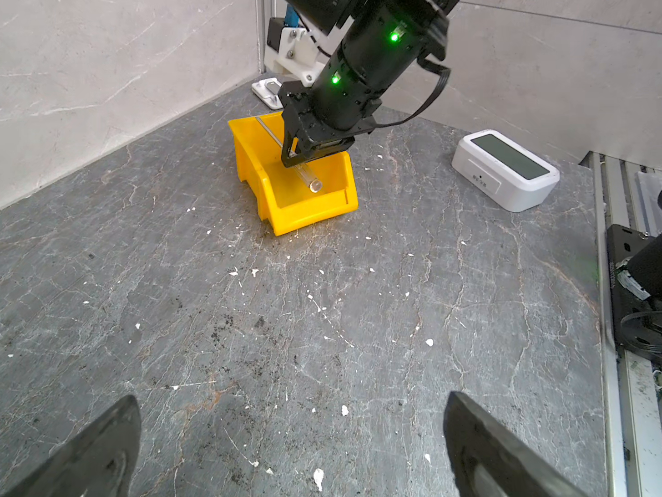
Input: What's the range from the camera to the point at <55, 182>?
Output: ~42.8 centimetres
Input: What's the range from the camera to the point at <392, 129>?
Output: ~64.3 centimetres
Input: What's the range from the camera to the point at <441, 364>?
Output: ~32.0 centimetres
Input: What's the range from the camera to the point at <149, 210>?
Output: ~41.2 centimetres
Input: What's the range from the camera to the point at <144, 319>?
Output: ~30.4 centimetres
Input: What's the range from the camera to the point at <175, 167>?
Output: ~48.7 centimetres
